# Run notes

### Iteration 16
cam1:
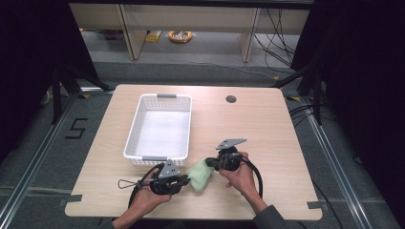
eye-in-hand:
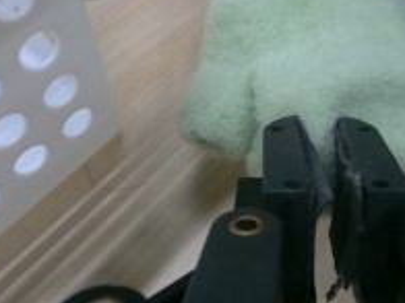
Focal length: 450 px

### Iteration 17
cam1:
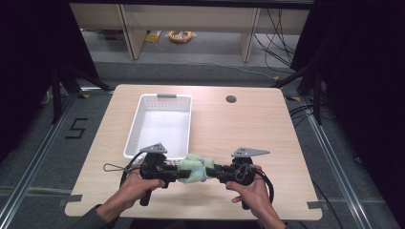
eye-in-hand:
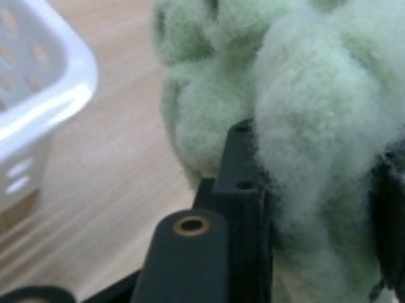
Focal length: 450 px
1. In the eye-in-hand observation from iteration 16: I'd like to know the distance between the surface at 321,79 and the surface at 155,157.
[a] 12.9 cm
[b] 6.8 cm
b
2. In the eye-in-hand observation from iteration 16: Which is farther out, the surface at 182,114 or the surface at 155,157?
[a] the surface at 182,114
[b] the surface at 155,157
b
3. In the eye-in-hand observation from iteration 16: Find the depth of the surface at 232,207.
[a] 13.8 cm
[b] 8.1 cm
a
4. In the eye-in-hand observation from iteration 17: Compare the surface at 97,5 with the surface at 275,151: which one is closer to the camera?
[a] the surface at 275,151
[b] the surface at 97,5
a
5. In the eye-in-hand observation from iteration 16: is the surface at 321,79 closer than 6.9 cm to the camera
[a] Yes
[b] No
b
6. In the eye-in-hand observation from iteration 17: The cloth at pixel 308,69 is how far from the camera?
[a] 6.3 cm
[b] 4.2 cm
a
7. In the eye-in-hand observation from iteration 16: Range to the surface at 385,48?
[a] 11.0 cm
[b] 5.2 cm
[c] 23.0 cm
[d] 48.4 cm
a
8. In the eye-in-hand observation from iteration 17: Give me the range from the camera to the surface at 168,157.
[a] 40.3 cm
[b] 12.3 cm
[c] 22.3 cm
c
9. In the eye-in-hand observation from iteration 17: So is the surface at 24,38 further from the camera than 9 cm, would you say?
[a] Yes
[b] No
a
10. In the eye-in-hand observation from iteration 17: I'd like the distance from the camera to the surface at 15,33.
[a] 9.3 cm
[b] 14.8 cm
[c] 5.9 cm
b
